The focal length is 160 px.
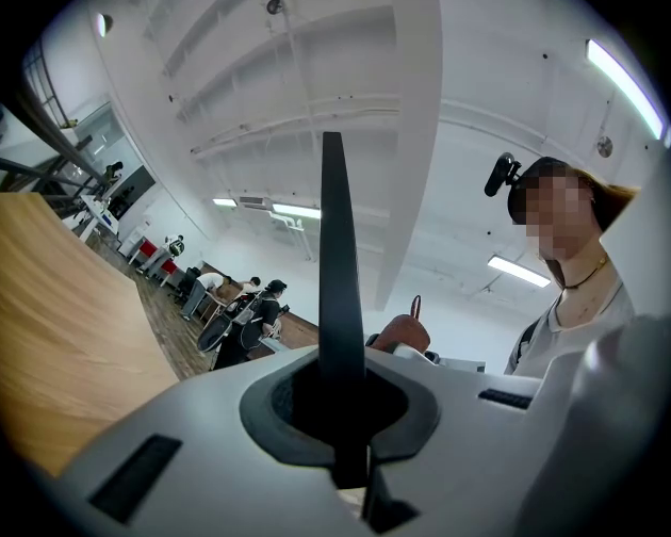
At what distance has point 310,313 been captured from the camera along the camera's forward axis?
3.424 m

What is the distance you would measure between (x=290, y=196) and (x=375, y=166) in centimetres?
208.0

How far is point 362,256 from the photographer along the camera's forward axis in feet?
12.516

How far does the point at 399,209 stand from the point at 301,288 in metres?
3.037

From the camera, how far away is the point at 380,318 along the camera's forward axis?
10.226 ft

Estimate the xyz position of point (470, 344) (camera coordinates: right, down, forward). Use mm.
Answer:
(2785, 1573, 2604)

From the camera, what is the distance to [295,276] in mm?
3956

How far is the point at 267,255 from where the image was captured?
14.434ft

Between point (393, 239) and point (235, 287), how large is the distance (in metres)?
4.160

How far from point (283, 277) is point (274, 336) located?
4.845 ft

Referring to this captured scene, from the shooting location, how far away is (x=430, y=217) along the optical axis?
2.447 m

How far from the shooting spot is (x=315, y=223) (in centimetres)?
361.4

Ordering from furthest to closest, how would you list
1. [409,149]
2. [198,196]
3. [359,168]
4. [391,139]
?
[198,196], [359,168], [391,139], [409,149]

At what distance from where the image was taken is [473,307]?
296.0 cm

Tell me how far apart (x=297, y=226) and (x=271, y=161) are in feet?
4.937

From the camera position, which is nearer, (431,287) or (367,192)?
(367,192)

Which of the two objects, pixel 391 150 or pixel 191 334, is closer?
pixel 391 150

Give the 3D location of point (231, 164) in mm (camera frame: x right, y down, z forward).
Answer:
(-2659, -2681, 3301)

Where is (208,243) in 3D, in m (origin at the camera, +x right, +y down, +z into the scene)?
(-4.471, -0.884, 4.782)

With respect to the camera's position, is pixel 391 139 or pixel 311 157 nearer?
pixel 391 139

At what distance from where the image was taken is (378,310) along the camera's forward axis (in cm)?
314.2

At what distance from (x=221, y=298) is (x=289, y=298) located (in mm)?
1871

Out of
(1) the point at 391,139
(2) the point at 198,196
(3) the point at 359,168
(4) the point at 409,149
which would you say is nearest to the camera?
(4) the point at 409,149
